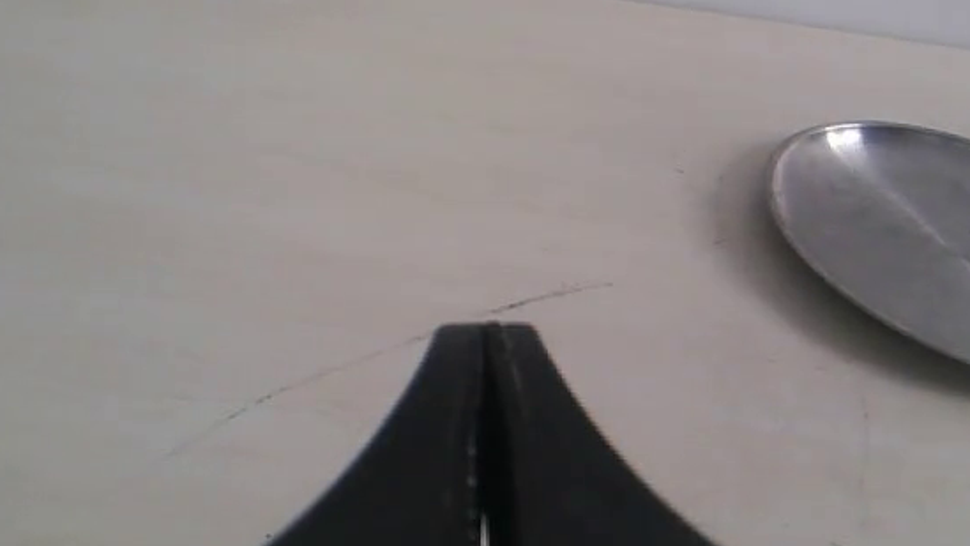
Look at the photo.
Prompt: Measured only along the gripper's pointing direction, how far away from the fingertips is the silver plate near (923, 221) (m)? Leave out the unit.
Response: 0.331

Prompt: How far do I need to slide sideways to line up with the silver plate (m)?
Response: right by 0.237

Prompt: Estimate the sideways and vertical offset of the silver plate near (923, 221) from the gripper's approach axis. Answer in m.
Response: right by 0.237; down by 0.128

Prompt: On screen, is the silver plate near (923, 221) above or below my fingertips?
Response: above

